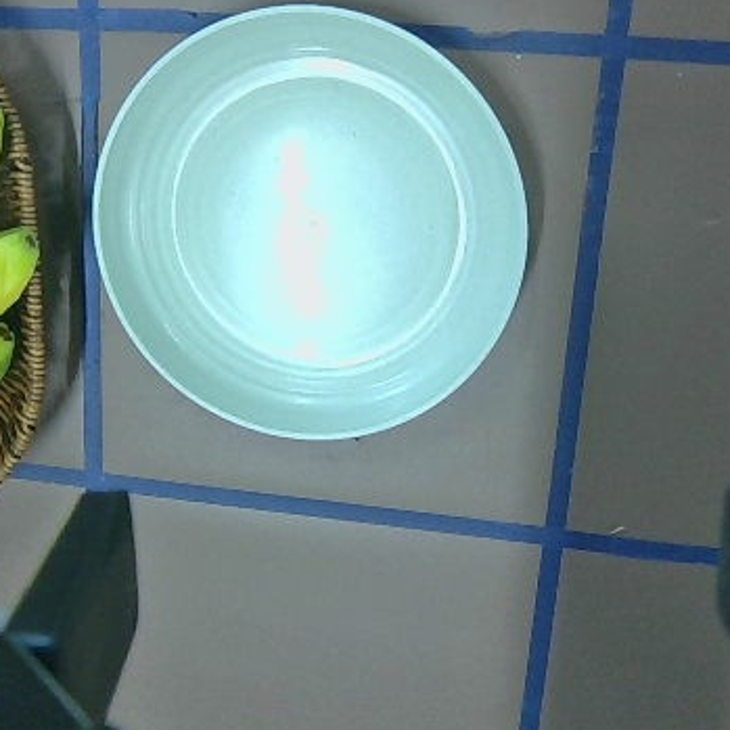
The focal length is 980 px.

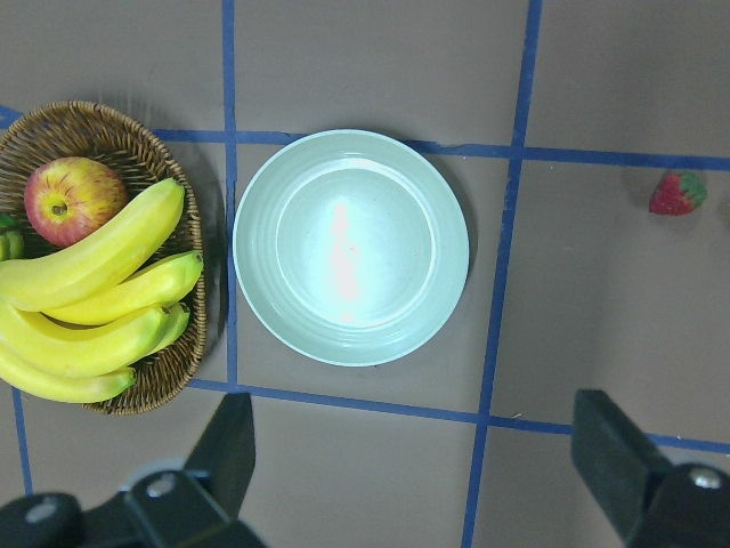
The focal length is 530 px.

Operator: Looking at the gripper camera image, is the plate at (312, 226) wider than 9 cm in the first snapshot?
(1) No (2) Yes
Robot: (2)
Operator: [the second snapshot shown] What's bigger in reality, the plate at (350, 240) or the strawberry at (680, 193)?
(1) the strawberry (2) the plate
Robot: (2)
